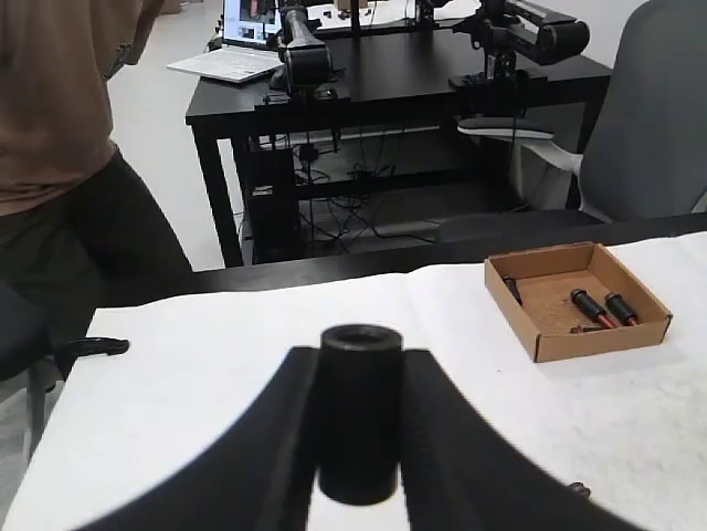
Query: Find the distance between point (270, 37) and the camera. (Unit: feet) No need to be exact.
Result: 6 feet
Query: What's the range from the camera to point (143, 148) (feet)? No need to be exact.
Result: 10 feet
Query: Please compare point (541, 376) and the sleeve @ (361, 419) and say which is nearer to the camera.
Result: The sleeve @ (361, 419)
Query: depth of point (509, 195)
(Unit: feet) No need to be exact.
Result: 8 feet
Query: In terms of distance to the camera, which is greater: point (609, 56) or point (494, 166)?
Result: Point (494, 166)
